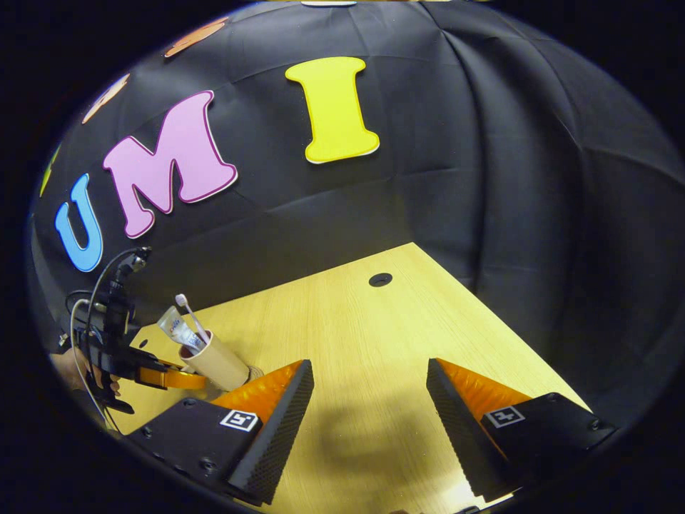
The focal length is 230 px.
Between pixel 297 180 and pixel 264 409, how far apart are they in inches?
18.96

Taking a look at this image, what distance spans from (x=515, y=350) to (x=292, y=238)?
1.710 ft

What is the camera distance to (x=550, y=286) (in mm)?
389

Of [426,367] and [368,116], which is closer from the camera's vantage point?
[426,367]

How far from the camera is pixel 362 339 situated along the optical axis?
0.347 meters

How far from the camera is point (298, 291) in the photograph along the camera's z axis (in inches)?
21.90

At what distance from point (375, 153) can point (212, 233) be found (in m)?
0.434

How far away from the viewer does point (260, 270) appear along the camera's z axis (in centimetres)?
58.2

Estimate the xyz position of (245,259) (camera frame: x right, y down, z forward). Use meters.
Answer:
(-0.249, 0.006, 0.556)

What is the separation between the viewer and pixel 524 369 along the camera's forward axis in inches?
7.43

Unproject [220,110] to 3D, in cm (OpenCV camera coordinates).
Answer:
(-27.3, -36.0, 34.5)

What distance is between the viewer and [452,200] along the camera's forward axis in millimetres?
536

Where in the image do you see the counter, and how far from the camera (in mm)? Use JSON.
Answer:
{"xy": [358, 321], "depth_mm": 392}

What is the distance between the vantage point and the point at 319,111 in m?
0.397

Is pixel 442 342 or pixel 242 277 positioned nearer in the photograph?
pixel 442 342

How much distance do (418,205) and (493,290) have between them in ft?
1.135

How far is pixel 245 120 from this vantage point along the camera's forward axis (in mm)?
376

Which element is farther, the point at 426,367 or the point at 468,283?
the point at 468,283
